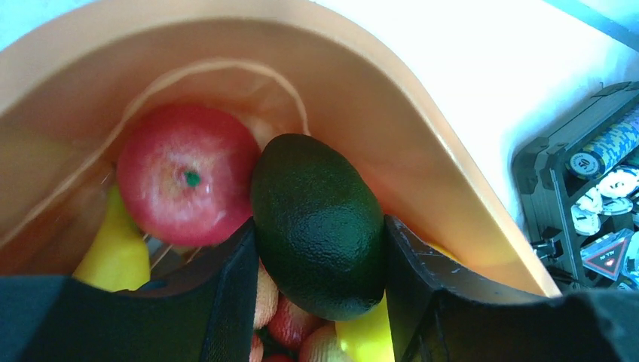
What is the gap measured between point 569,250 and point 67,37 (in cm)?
45.2

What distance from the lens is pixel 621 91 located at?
1.292 feet

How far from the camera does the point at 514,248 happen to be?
136 millimetres

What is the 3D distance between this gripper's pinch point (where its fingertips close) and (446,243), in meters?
0.08

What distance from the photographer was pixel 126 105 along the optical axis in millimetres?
131

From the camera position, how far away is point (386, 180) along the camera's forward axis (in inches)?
6.61

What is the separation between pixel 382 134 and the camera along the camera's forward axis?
132mm

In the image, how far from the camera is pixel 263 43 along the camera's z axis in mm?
104

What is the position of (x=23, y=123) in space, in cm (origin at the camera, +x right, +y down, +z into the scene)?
(-8.0, -1.5, 8.6)

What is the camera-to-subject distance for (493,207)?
0.420 feet

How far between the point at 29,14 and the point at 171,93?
0.422 ft

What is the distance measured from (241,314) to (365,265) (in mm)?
46

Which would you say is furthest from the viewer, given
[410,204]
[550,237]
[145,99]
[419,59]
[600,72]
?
[600,72]

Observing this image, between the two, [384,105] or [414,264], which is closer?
[414,264]

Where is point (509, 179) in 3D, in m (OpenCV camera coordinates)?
(0.217, -0.002, 0.379)

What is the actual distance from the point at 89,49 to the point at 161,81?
0.145 feet

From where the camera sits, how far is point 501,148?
367 millimetres

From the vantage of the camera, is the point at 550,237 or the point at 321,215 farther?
the point at 550,237

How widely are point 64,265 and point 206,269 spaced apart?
154mm

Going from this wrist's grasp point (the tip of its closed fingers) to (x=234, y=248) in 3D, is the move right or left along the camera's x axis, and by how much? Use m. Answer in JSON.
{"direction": "left", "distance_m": 0.029}

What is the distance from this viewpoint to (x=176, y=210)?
15.2 cm

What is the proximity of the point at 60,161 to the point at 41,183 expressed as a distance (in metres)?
0.01

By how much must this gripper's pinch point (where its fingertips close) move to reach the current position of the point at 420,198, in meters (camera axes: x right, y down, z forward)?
(0.047, -0.011, 0.011)

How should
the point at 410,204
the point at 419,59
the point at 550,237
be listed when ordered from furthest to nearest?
the point at 550,237 → the point at 419,59 → the point at 410,204

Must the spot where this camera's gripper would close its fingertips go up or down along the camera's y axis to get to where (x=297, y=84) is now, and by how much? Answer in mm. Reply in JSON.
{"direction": "up", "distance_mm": 57}

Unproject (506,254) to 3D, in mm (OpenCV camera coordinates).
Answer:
(81, 33, 145)

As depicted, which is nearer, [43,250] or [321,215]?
[321,215]
